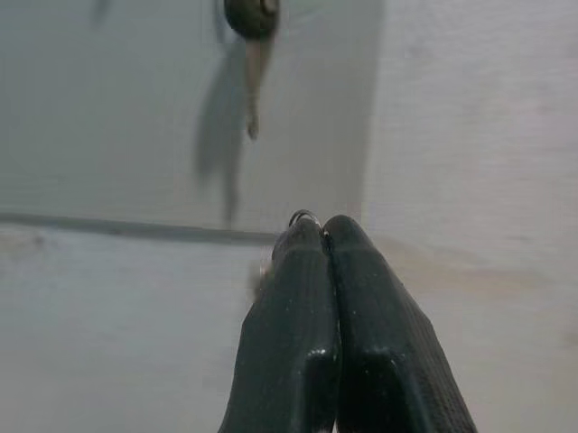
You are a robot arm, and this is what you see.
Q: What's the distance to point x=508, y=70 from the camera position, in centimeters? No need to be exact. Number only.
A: 19
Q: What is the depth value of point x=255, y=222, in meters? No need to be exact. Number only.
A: 0.22
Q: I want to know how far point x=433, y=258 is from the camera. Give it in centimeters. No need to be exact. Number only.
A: 23
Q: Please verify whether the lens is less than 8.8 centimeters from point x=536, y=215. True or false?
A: false
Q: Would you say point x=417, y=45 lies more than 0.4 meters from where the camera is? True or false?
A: false
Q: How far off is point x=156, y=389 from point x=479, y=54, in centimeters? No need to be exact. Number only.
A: 30
